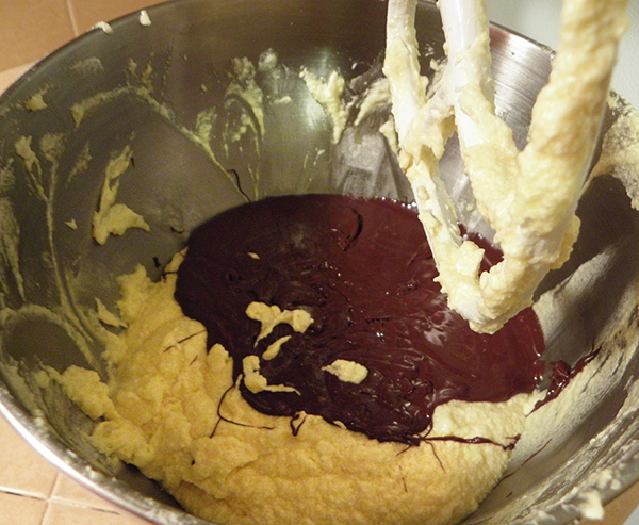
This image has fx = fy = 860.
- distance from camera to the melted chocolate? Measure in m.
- Around 0.325 metres.
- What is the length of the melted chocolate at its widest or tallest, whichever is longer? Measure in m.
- Around 0.140 metres.
